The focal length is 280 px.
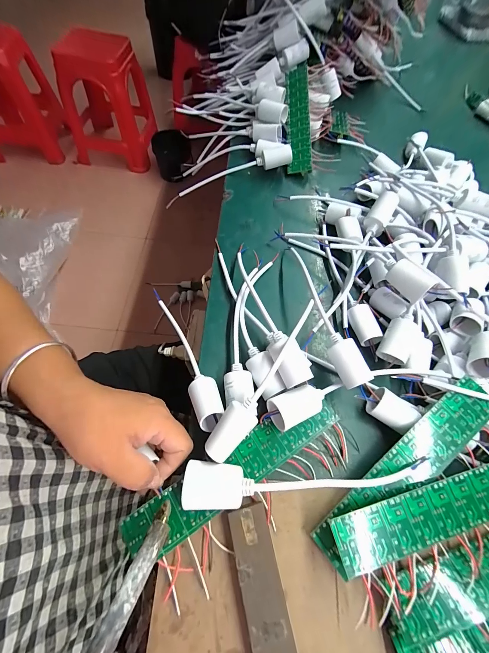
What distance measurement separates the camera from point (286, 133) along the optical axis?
45.5 cm

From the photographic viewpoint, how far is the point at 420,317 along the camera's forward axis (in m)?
0.318

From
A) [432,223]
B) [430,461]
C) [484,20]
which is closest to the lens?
[430,461]

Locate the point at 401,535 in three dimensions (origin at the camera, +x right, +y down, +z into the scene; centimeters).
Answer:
(11.9, 15.9, 21.0)

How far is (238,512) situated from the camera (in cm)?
22.2

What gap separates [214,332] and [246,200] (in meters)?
0.224

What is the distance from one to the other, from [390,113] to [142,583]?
793 millimetres

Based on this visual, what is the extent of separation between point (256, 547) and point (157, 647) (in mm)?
92

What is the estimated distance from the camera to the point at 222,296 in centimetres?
33.3

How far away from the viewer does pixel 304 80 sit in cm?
46.1

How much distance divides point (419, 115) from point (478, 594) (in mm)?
739

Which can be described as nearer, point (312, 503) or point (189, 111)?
point (312, 503)

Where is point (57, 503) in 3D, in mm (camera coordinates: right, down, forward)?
(-140, 133, 207)

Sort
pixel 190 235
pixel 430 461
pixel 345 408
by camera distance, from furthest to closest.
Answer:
1. pixel 190 235
2. pixel 345 408
3. pixel 430 461

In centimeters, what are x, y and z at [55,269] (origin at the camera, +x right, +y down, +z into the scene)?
(-79.8, -24.1, 116.7)

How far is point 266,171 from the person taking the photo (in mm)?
440

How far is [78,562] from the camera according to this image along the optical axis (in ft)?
0.707

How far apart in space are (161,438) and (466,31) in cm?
121.8

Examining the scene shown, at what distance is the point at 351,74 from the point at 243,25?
25.2 cm

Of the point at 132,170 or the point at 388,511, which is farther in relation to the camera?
the point at 132,170

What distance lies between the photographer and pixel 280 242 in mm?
377

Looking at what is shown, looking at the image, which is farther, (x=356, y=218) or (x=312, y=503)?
(x=356, y=218)

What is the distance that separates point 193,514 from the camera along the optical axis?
0.222 m
